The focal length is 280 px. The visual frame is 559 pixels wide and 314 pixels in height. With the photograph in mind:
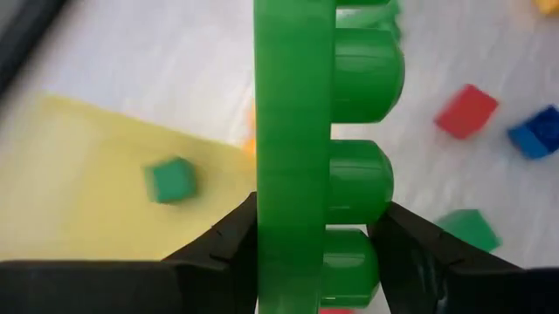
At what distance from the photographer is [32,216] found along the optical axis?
0.264 m

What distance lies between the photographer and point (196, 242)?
0.068 m

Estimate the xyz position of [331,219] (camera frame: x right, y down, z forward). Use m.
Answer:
(0.014, 0.017, 0.082)

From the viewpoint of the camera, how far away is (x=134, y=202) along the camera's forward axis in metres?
0.260

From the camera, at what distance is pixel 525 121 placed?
247 mm

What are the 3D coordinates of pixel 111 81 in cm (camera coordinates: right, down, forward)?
(-17.7, -8.1, 29.0)

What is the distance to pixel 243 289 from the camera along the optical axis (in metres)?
0.072

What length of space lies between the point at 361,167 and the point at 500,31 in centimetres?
30.2

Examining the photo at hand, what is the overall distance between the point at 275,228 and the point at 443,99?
0.831 ft

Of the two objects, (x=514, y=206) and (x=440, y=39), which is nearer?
(x=514, y=206)

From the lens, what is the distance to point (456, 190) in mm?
245

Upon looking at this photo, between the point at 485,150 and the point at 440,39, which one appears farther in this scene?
the point at 440,39

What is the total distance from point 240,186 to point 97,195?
0.137m

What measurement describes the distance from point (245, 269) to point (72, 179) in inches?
10.79

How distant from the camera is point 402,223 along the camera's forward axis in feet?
0.255

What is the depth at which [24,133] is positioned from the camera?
11.20 inches

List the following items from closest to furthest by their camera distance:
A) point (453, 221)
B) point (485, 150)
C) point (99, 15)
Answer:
1. point (453, 221)
2. point (485, 150)
3. point (99, 15)

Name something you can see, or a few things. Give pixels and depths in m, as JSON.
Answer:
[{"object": "small green cube", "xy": [169, 178], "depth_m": 0.229}, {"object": "long green brick", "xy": [315, 131], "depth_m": 0.069}]
